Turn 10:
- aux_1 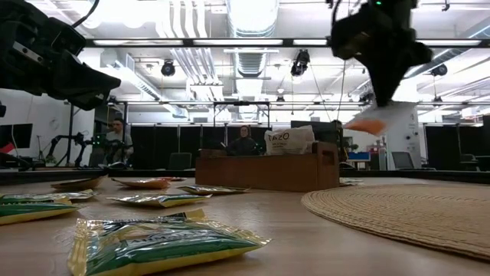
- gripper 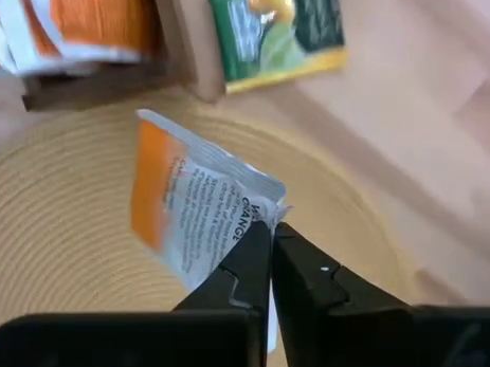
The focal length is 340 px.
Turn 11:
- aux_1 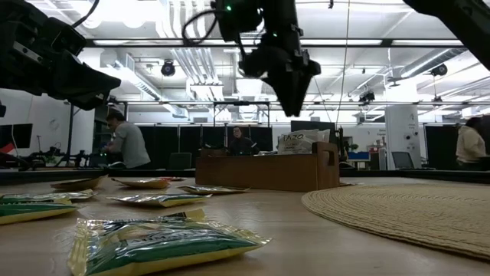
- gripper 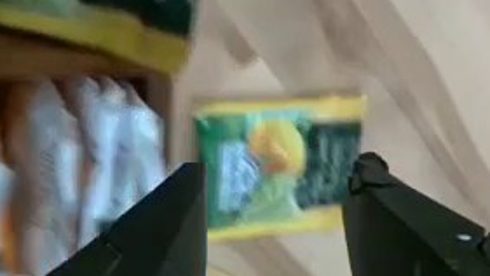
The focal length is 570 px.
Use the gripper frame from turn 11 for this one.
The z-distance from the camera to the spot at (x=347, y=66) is 9.5in.
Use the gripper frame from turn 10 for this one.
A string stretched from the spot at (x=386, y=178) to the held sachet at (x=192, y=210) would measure 6.1in.
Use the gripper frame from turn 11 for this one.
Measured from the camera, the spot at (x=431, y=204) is 3.4in away.
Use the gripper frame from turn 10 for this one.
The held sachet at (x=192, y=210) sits 4.9in from the camera.
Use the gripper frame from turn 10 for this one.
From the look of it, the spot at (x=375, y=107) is 8.6in from the camera.
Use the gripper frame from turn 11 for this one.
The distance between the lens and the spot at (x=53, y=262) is 5.9in.
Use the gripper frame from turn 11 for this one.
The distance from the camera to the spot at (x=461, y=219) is 3.3in.
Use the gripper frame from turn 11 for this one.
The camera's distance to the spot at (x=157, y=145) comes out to 5.9in.
